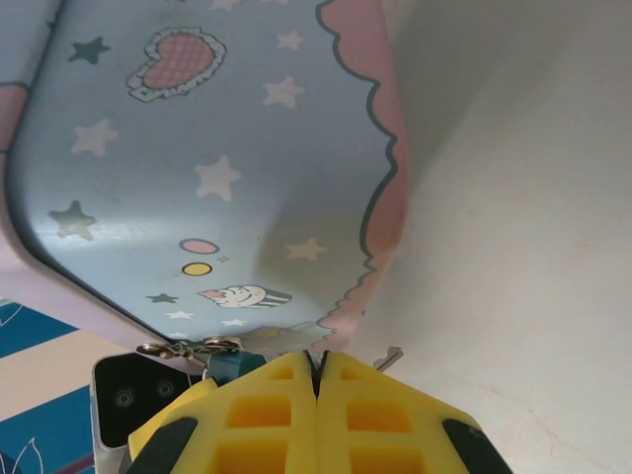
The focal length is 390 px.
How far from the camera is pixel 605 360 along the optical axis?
120 mm

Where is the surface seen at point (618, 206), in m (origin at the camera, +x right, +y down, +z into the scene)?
(0.083, -0.008, 0.104)

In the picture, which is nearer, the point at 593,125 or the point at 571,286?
the point at 593,125

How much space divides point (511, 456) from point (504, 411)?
2.4cm

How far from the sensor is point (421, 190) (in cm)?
17.2

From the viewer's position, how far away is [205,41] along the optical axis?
62 millimetres

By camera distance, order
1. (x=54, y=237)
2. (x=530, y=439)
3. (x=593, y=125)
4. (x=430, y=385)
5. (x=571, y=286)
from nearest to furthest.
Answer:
(x=54, y=237) < (x=593, y=125) < (x=571, y=286) < (x=530, y=439) < (x=430, y=385)

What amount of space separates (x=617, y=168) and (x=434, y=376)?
0.472 ft

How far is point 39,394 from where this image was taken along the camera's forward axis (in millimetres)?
675

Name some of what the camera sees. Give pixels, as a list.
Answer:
- key (390, 355)

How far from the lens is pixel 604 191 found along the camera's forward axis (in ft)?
0.346

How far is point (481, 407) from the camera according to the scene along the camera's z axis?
0.596 ft

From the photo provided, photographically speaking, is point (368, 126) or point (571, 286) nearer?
point (368, 126)

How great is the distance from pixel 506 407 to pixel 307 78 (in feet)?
0.549

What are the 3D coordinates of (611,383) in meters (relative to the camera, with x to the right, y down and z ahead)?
(0.094, 0.047, 0.121)

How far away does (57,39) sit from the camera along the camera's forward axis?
0.061 m

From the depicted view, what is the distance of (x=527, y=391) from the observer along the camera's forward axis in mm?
153

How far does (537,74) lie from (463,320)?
106 millimetres
